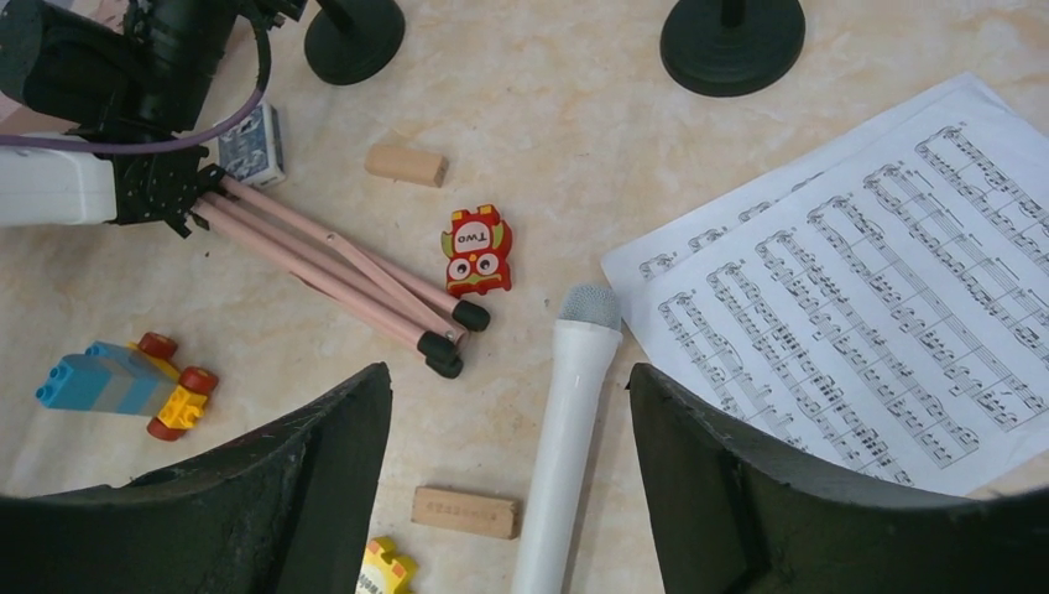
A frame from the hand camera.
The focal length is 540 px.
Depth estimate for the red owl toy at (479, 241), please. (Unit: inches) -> 16.6 in
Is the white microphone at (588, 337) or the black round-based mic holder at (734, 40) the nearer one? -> The white microphone
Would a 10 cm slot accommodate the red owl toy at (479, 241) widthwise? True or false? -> True
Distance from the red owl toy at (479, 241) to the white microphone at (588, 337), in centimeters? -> 12.7 cm
